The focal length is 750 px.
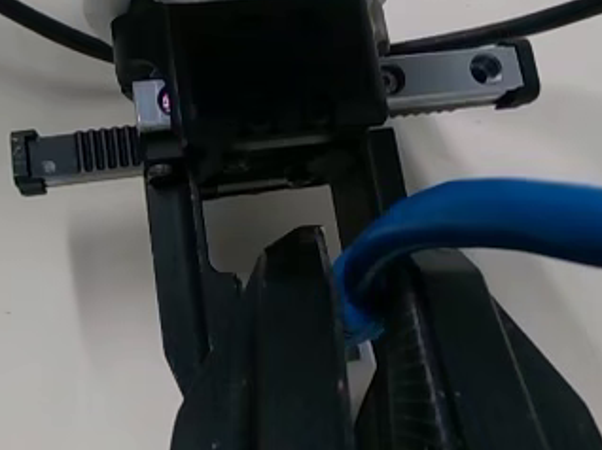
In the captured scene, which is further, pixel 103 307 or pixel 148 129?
pixel 103 307

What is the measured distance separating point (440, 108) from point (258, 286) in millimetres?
82

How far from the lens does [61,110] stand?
0.205m

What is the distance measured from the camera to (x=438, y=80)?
0.143 m

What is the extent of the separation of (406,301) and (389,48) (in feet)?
0.295

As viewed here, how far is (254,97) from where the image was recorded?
0.121 meters

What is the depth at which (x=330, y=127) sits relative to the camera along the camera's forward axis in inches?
4.90

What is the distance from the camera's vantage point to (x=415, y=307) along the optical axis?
7.5 centimetres

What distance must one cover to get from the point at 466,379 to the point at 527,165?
151 mm

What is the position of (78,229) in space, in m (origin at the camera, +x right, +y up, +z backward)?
(-0.056, -0.001, -0.187)

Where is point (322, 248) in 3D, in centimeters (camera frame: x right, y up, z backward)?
(0.2, -0.3, -8.5)

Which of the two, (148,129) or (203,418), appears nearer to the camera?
(203,418)

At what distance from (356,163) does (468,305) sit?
0.228 ft

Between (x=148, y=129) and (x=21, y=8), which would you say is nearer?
(x=148, y=129)

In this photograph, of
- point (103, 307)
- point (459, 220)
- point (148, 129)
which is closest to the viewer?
point (459, 220)

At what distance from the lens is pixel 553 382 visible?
2.75 inches

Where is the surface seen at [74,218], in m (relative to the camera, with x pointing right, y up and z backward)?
(-0.058, 0.002, -0.188)

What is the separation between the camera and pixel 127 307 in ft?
0.577

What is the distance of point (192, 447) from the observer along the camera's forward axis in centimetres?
6.6

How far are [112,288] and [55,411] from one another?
3.1 cm

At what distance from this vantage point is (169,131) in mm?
129

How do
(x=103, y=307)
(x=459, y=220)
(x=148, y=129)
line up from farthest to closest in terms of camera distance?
(x=103, y=307)
(x=148, y=129)
(x=459, y=220)

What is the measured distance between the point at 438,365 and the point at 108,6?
0.326 feet
